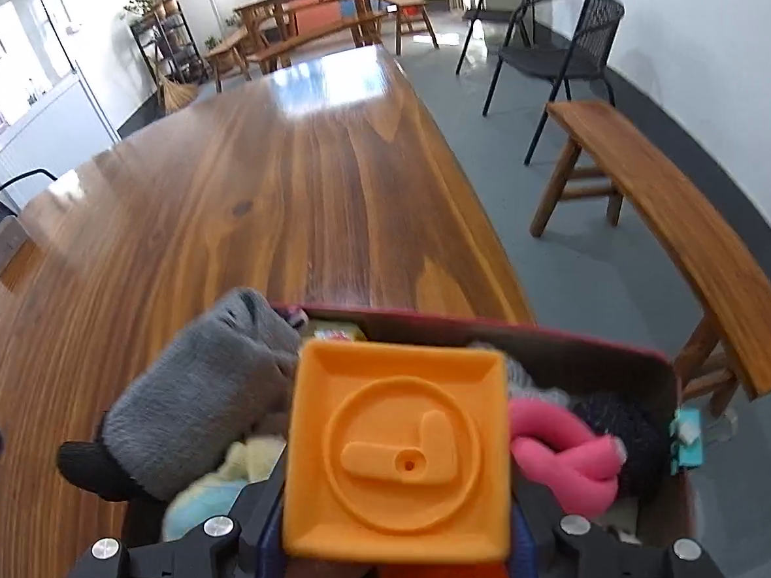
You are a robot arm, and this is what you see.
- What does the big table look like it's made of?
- Polished wood
- I'd like to know the distance between the orange cube at 396,449 and the bench at 696,240.
- 0.858 metres
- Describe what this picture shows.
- A gripper holds an orange block with a clock-like raised design over a box of soft toys and other items at a shiny wooden table, with benches and chairs around the room.
- I'm about to grab the orange cube at 396,449. How wide is it?
- 0.051 metres
- Compare the orange cube at 396,449 with the bench at 696,240: which one is closer to the camera?
- the orange cube
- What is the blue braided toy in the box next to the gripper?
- The braided or twisted toy in the box is pink, not blue.
